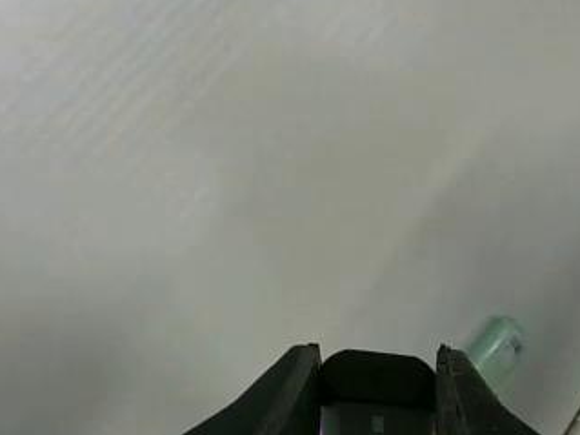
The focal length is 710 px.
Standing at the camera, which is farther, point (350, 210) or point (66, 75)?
point (350, 210)

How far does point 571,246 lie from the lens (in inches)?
14.84

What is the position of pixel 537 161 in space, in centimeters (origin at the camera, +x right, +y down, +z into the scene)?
(12.4, -2.9, 34.9)

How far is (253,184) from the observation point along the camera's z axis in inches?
10.60

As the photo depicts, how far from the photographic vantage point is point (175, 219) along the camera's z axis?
0.26 meters

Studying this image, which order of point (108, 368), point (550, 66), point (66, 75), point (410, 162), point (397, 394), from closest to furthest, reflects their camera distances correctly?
point (397, 394), point (66, 75), point (108, 368), point (410, 162), point (550, 66)

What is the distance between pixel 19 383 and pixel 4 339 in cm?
1.6

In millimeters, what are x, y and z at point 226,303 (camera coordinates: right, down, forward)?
(-23, 32, 272)

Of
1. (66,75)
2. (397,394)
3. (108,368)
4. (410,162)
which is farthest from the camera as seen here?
(410,162)

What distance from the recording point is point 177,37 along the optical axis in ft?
0.81

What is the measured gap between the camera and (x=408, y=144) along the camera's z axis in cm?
30.3

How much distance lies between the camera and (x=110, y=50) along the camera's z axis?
236 millimetres

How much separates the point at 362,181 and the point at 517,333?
12.6 cm

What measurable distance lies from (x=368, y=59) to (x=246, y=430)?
0.694 ft

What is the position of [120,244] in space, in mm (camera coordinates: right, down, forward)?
(-55, 10, 248)

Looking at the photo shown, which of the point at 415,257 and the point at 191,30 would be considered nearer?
the point at 191,30

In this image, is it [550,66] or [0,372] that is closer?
[0,372]

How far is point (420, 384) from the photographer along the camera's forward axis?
0.13 meters

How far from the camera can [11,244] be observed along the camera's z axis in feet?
0.76

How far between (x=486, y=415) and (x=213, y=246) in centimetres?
17.7

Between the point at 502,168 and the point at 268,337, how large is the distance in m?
0.14

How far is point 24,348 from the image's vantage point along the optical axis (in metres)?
0.24

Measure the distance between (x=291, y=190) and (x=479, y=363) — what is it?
13.9 centimetres
